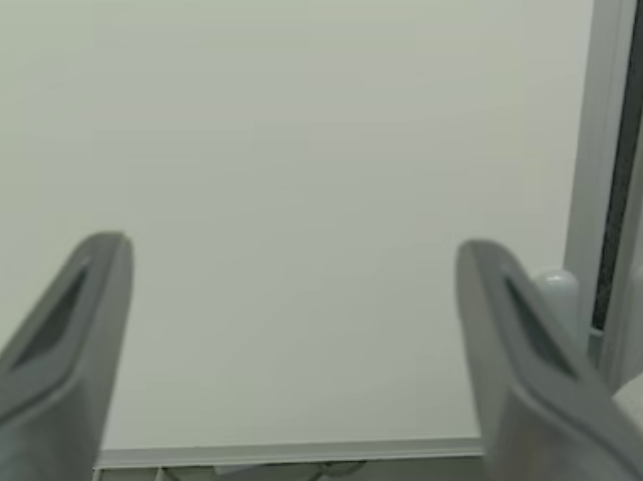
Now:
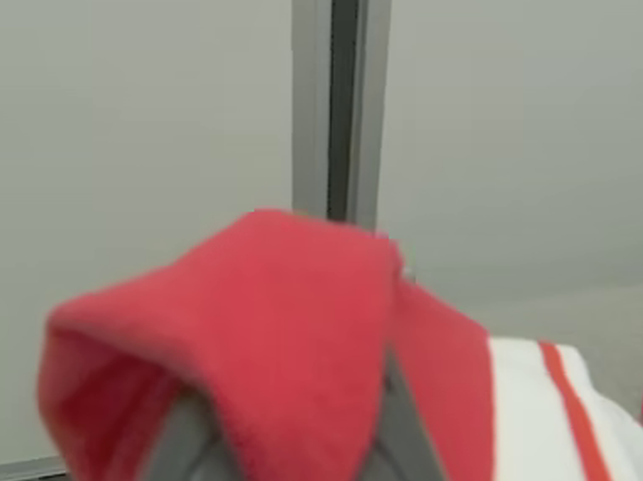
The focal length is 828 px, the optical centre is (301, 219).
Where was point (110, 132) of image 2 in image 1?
[386, 109]
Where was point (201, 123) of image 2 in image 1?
[481, 104]
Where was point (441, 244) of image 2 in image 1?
out of view
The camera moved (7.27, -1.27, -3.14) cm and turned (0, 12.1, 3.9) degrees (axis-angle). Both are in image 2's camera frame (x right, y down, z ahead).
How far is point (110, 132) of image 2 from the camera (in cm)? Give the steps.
Match in image 1: (386, 109)
Lens distortion: small
With the camera's turn undone = (386, 109) rotated by (0, -12.1, -3.9) degrees = (203, 109)
Parallax in x = 203 - 110 = 93 px
Pixels from centre = 203 - 301 = -98 px
Depth = (focal length * move right - pixels from centre * move ahead) / parallax = (828 * 7.27 - (-98) * (-3.14)) / 93 = (6019.56 - 307.72) / 93 = 5711.84 / 93 = 61.4 cm
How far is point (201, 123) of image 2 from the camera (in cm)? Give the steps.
Match in image 1: (481, 104)
Lens distortion: small
With the camera's turn undone = (481, 104) rotated by (0, -12.1, -3.9) degrees = (296, 101)
Parallax in x = 296 - 201 = 95 px
Pixels from centre = 296 - 301 = -5 px
Depth = (focal length * move right - pixels from centre * move ahead) / parallax = (828 * 7.27 - (-5) * (-3.14)) / 95 = (6019.56 - 15.7) / 95 = 6003.86 / 95 = 63.2 cm
